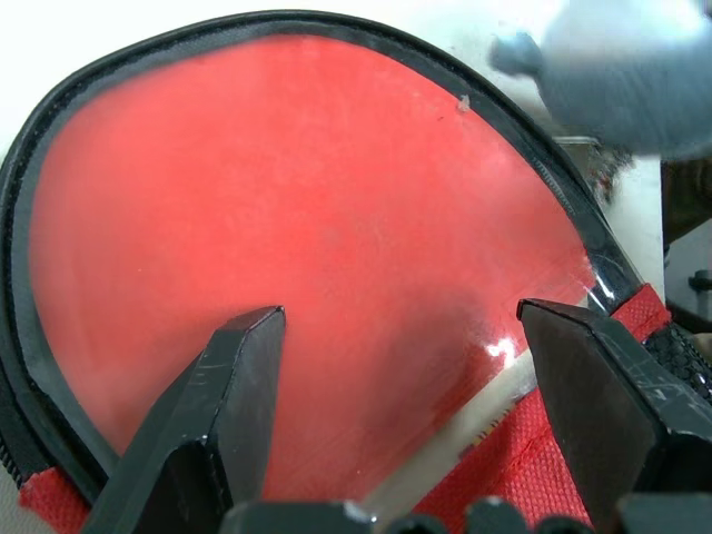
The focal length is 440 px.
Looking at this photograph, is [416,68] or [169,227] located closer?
[169,227]

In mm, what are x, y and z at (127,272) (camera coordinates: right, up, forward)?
(-56, -1, 105)

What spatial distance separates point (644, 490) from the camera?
6.2cm

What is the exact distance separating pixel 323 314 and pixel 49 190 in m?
0.075

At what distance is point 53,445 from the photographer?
0.081m

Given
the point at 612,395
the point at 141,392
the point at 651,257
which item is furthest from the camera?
the point at 651,257

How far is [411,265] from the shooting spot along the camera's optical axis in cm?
12.6

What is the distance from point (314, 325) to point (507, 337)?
0.178 ft

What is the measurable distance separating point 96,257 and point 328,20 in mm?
116

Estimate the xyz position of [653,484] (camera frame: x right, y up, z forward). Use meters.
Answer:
(0.042, -0.031, 0.062)

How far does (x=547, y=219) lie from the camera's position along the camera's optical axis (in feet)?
0.482

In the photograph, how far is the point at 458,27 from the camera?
0.678ft

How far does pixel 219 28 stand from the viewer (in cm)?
14.5

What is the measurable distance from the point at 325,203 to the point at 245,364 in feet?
0.213

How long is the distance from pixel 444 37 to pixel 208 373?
191 mm

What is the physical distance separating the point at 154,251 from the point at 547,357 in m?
0.096

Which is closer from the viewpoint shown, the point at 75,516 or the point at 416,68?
the point at 75,516

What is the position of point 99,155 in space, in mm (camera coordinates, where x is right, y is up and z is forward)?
(-69, 30, 115)

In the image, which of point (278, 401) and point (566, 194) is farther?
point (566, 194)

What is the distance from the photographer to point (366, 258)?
123 mm

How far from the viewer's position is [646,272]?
165 mm

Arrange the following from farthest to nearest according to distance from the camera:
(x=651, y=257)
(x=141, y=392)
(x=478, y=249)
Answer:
(x=651, y=257) → (x=478, y=249) → (x=141, y=392)

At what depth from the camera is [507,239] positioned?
0.139m
